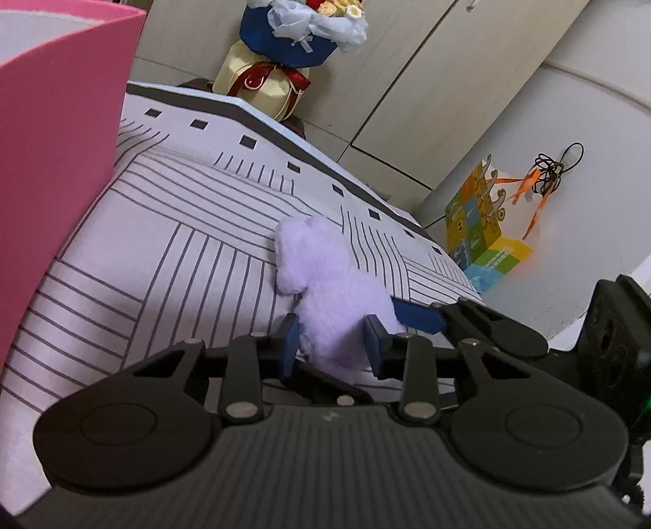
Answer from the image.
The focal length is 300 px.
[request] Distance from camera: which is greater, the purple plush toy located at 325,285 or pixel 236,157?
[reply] pixel 236,157
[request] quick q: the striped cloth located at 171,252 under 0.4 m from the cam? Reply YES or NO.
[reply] YES
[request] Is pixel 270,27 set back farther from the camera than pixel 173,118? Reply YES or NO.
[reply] YES
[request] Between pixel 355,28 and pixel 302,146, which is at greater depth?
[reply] pixel 355,28
